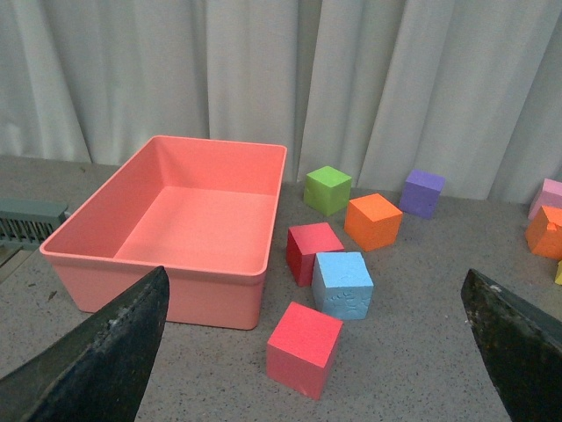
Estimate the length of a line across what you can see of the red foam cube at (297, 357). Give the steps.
Real size ≈ 8.1 cm
Edges: (287, 386), (316, 310)
Size in the image = √((316 − 287)² + (386 − 310)²) = 81 px
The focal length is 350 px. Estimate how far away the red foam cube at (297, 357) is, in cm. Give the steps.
Distance = focal length × real size / size in the image = 350 × 8.1 / 81 = 35.0 cm
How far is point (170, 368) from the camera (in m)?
0.37
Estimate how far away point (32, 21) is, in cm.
60.2
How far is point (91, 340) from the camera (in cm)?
6.9
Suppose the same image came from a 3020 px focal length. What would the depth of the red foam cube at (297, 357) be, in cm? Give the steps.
Distance = focal length × real size / size in the image = 3020 × 8.1 / 81 = 302.0 cm
